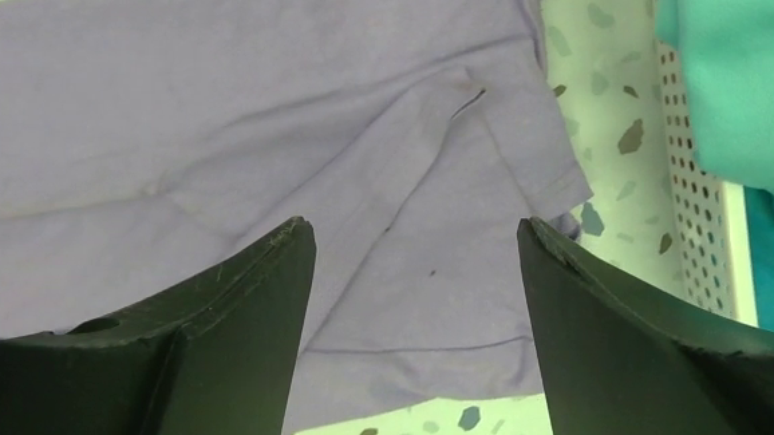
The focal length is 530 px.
If the white plastic basket @ (710, 218) were picked up and set down at the cloth @ (352, 84), it would have traveled across the image to the left.
Considering only the image's vertical axis, the way the cloth @ (352, 84) lies from the white plastic basket @ (710, 218) is up.
